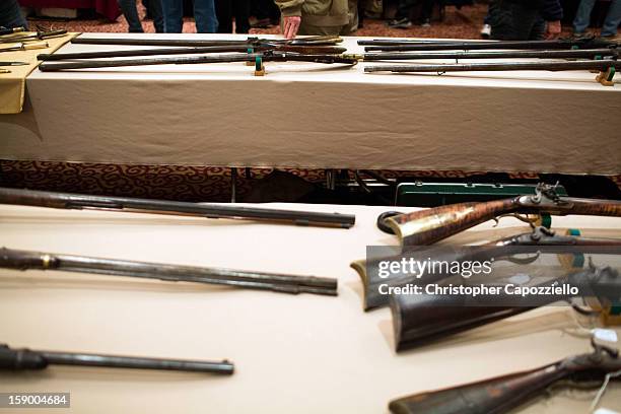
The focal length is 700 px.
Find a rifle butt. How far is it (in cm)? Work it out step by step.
Pixel: (446, 220)
Edge pixels: (395, 232), (518, 204)
Size in the image = sqrt((518 - 395)^2 + (232 - 204)^2) = 126 px
Real size: about 33.1 cm
Depth = focal length * real size / size in the image = 700 * 33.1 / 126 = 183.9 cm
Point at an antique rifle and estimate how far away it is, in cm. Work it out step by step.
Pixel: (200, 60)
Edge pixels: (39, 66), (355, 60)
Size in the image = sqrt((355 - 39)^2 + (66 - 60)^2) = 316 px
Real size: about 119.8 cm
Depth = focal length * real size / size in the image = 700 * 119.8 / 316 = 265.4 cm
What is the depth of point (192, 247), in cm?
190.2
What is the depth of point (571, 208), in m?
1.931
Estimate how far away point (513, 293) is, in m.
1.724
